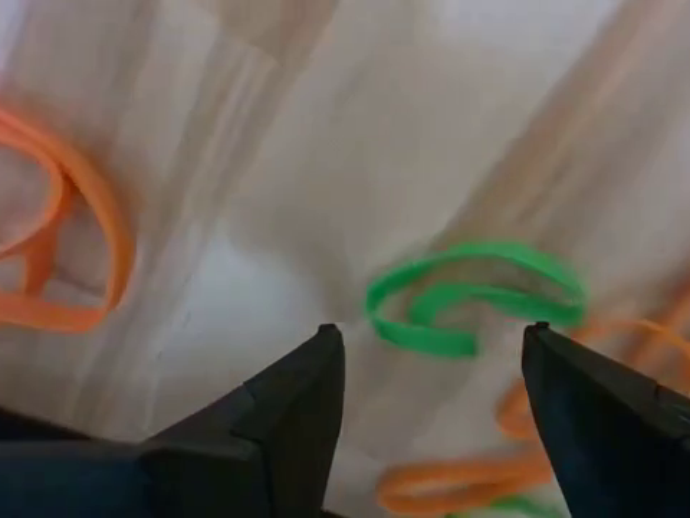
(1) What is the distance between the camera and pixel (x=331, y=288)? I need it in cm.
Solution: 12 centimeters.
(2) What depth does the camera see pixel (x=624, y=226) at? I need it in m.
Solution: 0.11 meters.
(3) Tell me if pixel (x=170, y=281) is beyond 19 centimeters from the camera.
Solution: No.
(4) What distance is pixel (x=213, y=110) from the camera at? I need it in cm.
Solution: 10 centimeters.
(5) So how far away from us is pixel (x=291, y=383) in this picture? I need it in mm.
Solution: 76 millimeters.
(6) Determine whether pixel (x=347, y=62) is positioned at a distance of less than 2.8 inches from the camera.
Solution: No.
